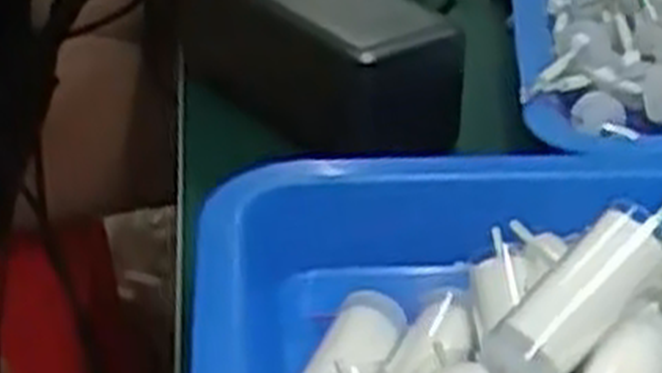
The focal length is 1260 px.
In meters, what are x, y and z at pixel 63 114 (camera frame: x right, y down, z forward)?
(-0.209, -0.056, 0.999)

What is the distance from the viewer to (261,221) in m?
0.394

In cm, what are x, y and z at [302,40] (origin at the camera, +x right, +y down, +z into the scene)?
(-1.0, -5.4, 46.8)

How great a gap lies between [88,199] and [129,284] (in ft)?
1.002

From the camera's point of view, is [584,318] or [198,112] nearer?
[584,318]

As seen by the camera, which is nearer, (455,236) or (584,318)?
(584,318)

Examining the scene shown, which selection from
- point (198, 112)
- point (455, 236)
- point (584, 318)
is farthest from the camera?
point (198, 112)

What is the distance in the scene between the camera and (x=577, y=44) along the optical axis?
19.59 inches

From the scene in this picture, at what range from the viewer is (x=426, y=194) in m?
0.407

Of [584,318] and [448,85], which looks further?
[448,85]

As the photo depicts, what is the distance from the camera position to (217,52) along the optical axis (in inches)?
20.96

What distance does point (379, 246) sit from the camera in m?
0.406

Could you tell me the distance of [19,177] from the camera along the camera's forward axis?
82.0 cm

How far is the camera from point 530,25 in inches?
23.11

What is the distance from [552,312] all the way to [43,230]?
0.635m

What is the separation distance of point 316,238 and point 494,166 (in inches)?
2.50

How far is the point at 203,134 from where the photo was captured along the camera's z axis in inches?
18.57

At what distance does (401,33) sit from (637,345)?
0.188 metres

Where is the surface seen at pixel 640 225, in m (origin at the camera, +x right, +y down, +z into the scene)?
(0.076, 0.010, 0.306)

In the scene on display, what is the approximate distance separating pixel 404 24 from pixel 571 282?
185mm

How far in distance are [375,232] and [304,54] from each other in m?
0.101

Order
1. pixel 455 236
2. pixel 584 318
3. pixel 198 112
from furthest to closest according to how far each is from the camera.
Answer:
pixel 198 112 > pixel 455 236 > pixel 584 318

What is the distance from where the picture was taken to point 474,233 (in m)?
0.405
